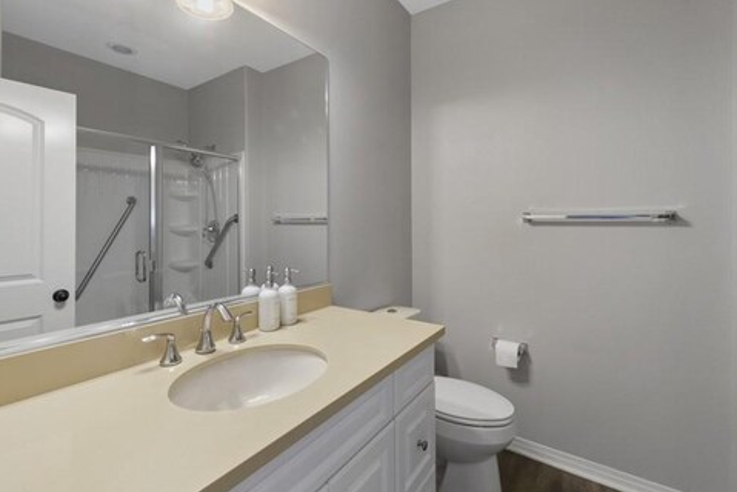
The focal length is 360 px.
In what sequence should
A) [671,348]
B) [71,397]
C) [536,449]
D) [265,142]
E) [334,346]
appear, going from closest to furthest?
[71,397], [334,346], [265,142], [671,348], [536,449]

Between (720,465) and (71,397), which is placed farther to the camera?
(720,465)

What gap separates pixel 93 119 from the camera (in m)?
0.83

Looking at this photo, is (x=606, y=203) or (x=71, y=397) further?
(x=606, y=203)

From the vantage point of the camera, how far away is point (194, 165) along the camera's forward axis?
3.47 ft

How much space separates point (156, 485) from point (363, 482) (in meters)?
0.51

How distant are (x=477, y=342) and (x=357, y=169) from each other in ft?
3.61

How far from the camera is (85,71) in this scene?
823mm

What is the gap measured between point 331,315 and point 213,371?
50 centimetres

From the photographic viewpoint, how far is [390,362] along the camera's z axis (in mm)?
924

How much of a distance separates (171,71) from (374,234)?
109 centimetres

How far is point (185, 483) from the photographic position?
499 mm

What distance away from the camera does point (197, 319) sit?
40.9 inches

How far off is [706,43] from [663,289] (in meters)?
0.98

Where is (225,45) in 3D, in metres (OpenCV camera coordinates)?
(-0.47, -0.65, 1.12)

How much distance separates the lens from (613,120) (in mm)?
1546

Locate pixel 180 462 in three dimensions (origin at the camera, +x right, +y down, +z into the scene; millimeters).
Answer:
(-279, 319, 546)

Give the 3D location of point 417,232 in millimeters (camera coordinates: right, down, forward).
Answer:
(287, -83, 2100)

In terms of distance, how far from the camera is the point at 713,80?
136cm

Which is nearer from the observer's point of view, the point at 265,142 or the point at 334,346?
the point at 334,346

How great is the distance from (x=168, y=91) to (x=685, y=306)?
6.61 feet

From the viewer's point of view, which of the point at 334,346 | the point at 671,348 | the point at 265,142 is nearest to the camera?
the point at 334,346

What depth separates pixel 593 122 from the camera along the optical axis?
158cm
